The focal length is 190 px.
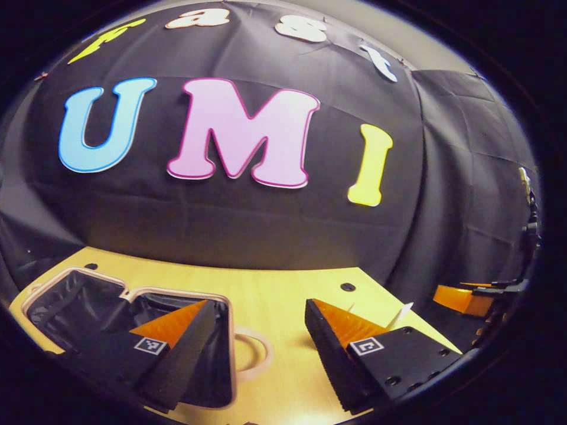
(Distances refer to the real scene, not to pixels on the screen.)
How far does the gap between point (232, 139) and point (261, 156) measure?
8.7 centimetres

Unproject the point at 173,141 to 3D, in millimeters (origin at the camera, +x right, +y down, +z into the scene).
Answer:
(-259, -198, 372)

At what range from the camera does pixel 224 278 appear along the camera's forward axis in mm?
534

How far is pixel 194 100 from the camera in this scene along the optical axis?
0.352 metres

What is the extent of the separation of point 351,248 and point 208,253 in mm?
508

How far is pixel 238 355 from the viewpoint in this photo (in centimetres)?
26.7

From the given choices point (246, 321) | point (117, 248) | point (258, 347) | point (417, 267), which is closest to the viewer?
point (258, 347)

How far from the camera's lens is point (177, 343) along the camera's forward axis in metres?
0.060

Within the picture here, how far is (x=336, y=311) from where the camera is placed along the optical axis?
0.108 m

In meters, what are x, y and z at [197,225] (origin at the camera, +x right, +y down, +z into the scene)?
(-0.235, 0.039, 0.479)

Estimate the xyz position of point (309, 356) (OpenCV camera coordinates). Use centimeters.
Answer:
(6.9, 34.3, 28.8)

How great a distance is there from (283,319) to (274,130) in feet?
1.776

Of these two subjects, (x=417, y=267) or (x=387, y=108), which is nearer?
(x=387, y=108)

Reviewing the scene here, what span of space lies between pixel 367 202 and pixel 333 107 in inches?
14.34

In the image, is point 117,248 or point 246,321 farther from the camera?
point 117,248

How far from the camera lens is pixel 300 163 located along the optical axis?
19.40 inches

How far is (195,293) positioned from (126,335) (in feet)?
1.103

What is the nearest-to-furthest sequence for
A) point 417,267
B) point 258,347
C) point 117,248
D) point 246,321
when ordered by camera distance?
point 258,347 → point 246,321 → point 117,248 → point 417,267

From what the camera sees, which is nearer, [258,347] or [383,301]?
[258,347]

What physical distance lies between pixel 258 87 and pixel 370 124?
0.372 meters

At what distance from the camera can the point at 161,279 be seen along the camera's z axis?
44.1cm

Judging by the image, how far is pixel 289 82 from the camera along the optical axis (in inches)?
16.00

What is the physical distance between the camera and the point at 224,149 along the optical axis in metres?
0.418
